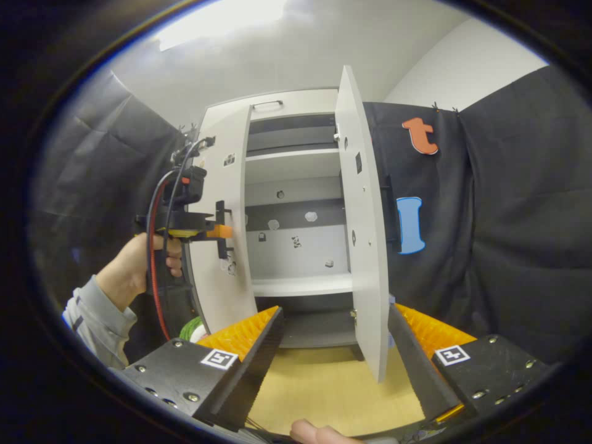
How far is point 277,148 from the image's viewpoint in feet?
2.423

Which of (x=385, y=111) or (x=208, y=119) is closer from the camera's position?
(x=208, y=119)

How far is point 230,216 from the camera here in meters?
0.422

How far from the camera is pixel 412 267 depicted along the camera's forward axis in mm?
717

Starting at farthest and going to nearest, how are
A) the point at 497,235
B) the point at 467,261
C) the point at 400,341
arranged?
the point at 467,261
the point at 497,235
the point at 400,341

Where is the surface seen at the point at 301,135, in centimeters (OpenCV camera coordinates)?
(0.9, -35.3, 65.1)

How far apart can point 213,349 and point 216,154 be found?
49.6 cm

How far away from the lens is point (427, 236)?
706mm

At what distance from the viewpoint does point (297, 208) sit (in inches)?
29.96

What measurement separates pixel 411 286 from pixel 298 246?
21.20 inches

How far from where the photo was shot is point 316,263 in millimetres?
740

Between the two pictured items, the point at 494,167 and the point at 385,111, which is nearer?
the point at 494,167

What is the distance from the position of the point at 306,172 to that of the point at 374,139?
0.368m

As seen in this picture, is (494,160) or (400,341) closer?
(400,341)

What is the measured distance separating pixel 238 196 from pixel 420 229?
28.26 inches

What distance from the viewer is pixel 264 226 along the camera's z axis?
0.773m

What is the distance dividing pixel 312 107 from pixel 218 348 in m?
0.644

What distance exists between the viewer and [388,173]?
0.736 metres

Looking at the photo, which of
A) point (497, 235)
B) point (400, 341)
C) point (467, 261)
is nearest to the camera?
point (400, 341)

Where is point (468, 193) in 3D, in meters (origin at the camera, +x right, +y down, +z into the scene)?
(0.768, -0.160, 0.633)

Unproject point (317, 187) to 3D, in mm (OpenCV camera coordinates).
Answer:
(80, -154, 753)

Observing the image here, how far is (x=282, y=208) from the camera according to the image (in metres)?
0.769

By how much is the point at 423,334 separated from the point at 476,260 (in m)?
0.908
